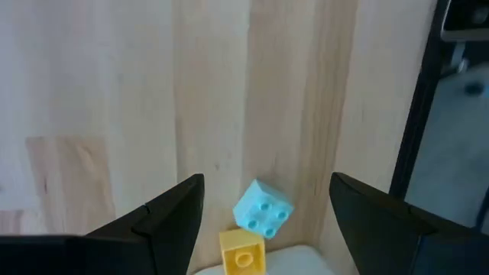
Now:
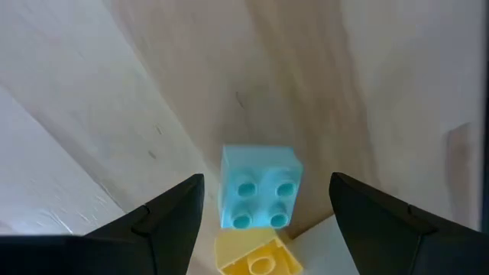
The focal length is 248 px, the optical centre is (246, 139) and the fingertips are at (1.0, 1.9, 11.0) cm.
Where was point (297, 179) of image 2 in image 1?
[292, 211]
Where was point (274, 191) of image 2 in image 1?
[276, 214]
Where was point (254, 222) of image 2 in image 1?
[258, 227]
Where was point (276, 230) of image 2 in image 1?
[264, 238]
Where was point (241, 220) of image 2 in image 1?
[252, 223]
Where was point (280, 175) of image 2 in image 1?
[285, 205]
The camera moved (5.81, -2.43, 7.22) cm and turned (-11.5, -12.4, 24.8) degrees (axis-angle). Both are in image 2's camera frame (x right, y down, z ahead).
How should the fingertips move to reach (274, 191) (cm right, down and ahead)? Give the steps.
In image 1: (276, 214)
Lens distortion: small
Corrected for the turn = (276, 214) rotated by (11.5, 12.4, -24.8) degrees = (349, 135)
Parallax in x = 349 - 274 = 75 px
Pixels from centre = 349 - 246 = 103 px
Depth = (focal length * move right - pixels from centre * move ahead) / parallax = (248 * 5.81 - 103 * 7.22) / 75 = (1440.88 - 743.66) / 75 = 697.22 / 75 = 9.3 cm
Right of the camera = (x - centre x) * depth / focal length = (274 - 246) * 9.3 / 248 = 1.1 cm
Down from the camera = (y - centre y) * depth / focal length = (191 - 139) * 9.3 / 248 = 2.0 cm
Offset = (right, down, depth) - fingertips = (1.1, 2.0, 9.3) - (1.0, 1.9, 11.0) = (0.1, 0.1, -1.7) cm
Between the fingers? yes
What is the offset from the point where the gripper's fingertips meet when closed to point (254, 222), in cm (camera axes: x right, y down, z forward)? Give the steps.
In image 1: (258, 227)
Lens distortion: small
Corrected for the turn = (258, 227) rotated by (11.5, 12.4, -24.8) degrees = (336, 154)
Parallax in x = 336 - 254 = 82 px
Pixels from centre = 336 - 246 = 90 px
Depth = (focal length * move right - pixels from centre * move ahead) / parallax = (248 * 5.81 - 90 * 7.22) / 82 = (1440.88 - 649.8) / 82 = 791.08 / 82 = 9.6 cm
Right of the camera = (x - centre x) * depth / focal length = (254 - 246) * 9.6 / 248 = 0.3 cm
Down from the camera = (y - centre y) * depth / focal length = (222 - 139) * 9.6 / 248 = 3.2 cm
Offset = (right, down, depth) - fingertips = (0.3, 3.2, 9.6) - (1.0, 1.9, 11.0) = (-0.7, 1.3, -1.4) cm
Between the fingers? yes
